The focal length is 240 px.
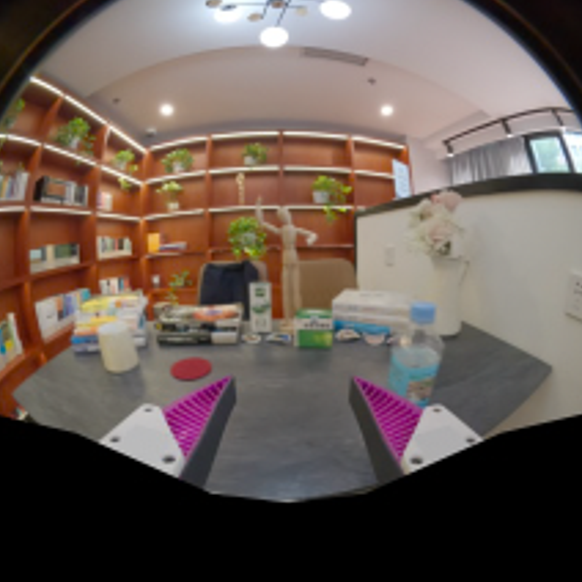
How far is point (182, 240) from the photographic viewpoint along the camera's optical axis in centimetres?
248.6

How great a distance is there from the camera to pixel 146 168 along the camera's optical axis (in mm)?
2112

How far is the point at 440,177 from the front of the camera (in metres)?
2.40

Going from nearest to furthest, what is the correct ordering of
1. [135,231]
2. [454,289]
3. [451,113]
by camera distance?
[454,289]
[451,113]
[135,231]

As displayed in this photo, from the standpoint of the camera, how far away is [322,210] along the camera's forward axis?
102.82 inches

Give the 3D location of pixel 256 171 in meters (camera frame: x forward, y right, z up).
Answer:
(2.322, -0.367, 1.273)

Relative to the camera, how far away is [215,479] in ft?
0.62

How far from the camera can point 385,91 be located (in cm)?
151.0

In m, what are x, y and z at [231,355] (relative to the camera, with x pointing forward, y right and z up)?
(0.510, -0.131, -0.144)

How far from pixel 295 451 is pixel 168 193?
2.70 meters

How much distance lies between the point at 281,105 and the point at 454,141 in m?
2.04

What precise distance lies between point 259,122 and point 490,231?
256.5 cm

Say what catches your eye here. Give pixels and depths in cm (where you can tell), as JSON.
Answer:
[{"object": "clear bottle", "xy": [415, 355]}, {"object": "grey table", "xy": [284, 418], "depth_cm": 30.8}, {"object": "table wooden shelves", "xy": [91, 212], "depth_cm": 134.6}, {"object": "white case", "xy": [371, 311], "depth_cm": 59.8}, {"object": "small red disc", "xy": [190, 369], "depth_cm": 43.6}, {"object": "white partition", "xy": [490, 267], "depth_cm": 50.4}]

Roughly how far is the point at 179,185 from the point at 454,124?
3313 millimetres

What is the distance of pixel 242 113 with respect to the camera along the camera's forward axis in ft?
6.50

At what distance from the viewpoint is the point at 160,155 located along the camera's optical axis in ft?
7.24

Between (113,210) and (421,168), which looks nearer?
(113,210)

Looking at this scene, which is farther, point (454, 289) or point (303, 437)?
point (454, 289)
